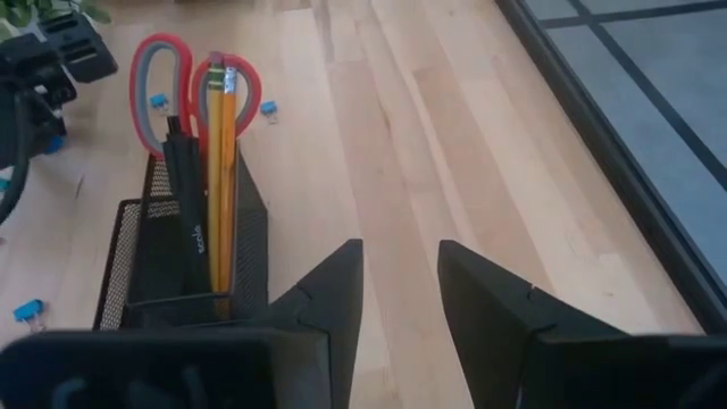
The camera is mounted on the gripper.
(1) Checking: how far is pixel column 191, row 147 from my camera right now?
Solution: The range from the camera to pixel column 191, row 147 is 21.9 cm.
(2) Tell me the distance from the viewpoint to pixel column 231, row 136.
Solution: Pixel column 231, row 136 appears at a camera distance of 21.7 cm.
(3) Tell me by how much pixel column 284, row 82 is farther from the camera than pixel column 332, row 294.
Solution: In this image, pixel column 284, row 82 is behind pixel column 332, row 294 by roughly 32.7 cm.
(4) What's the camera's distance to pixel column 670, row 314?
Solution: Pixel column 670, row 314 appears at a camera distance of 28.4 cm.
